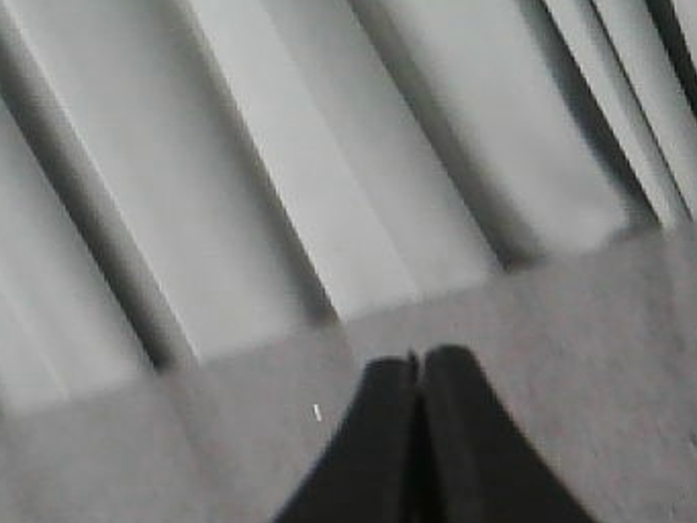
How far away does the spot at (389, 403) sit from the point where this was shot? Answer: 100 millimetres
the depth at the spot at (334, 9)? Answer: 669 millimetres
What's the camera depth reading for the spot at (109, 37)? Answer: 707 millimetres
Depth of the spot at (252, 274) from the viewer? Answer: 762 millimetres
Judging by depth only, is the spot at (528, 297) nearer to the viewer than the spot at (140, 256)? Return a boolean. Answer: true
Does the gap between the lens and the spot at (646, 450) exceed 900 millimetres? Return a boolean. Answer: false
